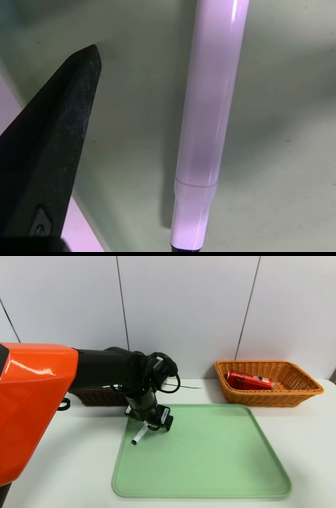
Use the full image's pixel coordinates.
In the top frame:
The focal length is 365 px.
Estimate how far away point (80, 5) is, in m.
0.12
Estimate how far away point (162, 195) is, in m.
0.15
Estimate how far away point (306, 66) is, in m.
0.13
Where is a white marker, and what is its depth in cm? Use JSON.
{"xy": [217, 82], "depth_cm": 11.9}
